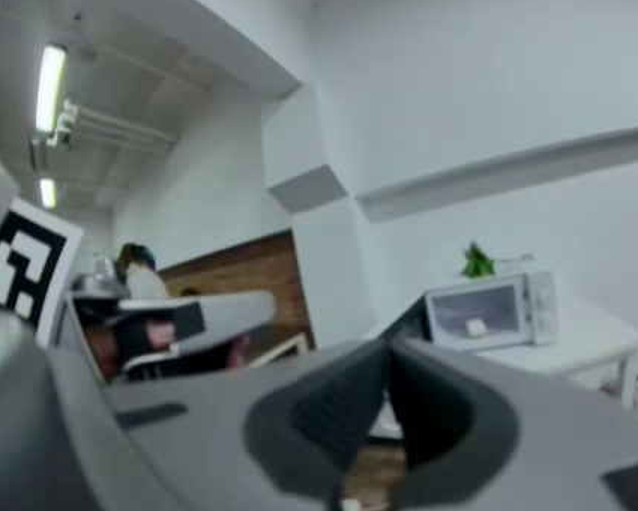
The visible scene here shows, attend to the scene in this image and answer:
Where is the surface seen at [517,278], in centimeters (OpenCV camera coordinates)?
(58.5, 8.8, 51.1)

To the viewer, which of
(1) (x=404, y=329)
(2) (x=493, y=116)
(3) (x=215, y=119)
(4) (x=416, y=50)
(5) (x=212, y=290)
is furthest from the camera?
(5) (x=212, y=290)

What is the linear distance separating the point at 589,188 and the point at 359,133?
48.65 inches

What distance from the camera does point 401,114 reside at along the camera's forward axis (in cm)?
93.5

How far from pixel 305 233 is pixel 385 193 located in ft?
1.631

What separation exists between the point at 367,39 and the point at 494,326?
64.48 inches

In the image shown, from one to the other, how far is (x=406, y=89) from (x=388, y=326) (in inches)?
44.14

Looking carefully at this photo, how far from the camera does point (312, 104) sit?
102.9 centimetres

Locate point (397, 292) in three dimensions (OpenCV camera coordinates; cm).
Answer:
(42.2, 21.1, 119.2)

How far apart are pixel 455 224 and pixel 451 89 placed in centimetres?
68.8

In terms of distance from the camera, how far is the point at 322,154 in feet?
3.303

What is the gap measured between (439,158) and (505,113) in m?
0.385

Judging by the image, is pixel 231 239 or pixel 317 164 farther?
pixel 231 239

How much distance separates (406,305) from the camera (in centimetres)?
59.9

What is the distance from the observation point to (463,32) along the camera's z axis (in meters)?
0.682

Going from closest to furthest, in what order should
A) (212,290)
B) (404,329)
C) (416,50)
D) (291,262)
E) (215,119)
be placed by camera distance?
(404,329)
(416,50)
(291,262)
(215,119)
(212,290)

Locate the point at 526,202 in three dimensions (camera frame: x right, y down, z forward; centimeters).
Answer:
(96.9, -24.2, 75.8)

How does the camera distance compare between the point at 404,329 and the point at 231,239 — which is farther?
the point at 231,239

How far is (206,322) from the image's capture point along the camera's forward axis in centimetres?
13.3

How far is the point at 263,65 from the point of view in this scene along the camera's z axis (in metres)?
0.934

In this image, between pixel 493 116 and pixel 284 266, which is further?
pixel 284 266

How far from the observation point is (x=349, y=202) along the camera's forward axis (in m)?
1.115

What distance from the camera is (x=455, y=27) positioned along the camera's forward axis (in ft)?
2.295
